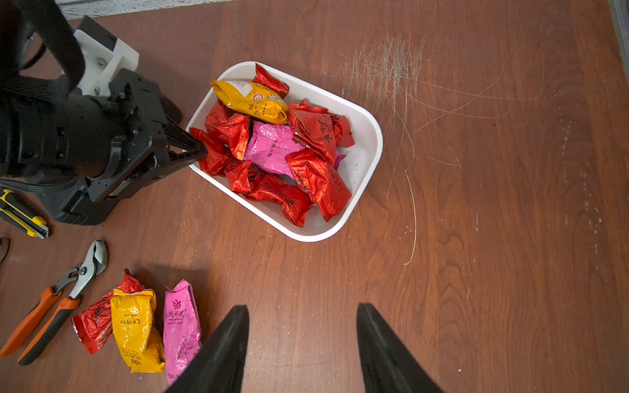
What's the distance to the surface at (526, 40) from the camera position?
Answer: Looks like 309 millimetres.
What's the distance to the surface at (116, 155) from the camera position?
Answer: Looks like 177 millimetres.
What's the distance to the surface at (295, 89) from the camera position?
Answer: Looks like 297 millimetres.
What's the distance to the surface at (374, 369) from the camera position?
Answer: Looks like 76 millimetres.
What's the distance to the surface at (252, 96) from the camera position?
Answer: Looks like 285 millimetres.
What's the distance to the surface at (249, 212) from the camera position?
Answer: Looks like 325 millimetres.
